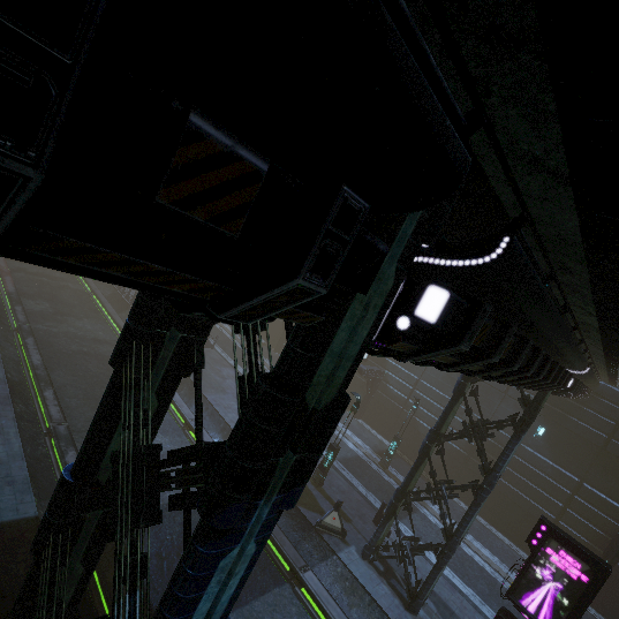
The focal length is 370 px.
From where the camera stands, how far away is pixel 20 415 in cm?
1604

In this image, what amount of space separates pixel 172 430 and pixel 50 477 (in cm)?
680

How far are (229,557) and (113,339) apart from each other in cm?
2805

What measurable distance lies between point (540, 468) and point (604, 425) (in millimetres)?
4683

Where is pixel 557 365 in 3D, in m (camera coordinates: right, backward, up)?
(5.99, -8.76, -1.36)

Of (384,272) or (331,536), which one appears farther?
(331,536)

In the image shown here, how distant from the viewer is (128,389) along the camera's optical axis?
15.1 ft

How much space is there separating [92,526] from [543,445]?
87.9 ft

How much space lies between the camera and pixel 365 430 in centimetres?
3068

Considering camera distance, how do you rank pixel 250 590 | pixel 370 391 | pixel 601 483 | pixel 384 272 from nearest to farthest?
pixel 384 272
pixel 250 590
pixel 601 483
pixel 370 391

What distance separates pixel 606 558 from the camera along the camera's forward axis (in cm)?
2017

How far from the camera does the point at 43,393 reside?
17.5 metres

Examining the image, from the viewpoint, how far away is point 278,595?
13.9 metres

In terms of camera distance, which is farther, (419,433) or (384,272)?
(419,433)

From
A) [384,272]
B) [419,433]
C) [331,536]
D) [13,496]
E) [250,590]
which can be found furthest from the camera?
[419,433]

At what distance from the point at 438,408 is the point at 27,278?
35.2 m

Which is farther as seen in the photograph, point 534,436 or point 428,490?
point 534,436

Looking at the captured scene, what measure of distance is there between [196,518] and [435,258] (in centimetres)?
1632

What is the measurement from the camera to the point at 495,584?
61.2 ft

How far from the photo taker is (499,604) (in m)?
17.4

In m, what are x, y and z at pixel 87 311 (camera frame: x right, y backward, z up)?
(-18.04, -30.40, -0.19)

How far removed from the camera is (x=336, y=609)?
13.5m

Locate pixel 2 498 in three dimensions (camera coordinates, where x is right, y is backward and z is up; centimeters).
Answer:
(-946, -1155, -585)
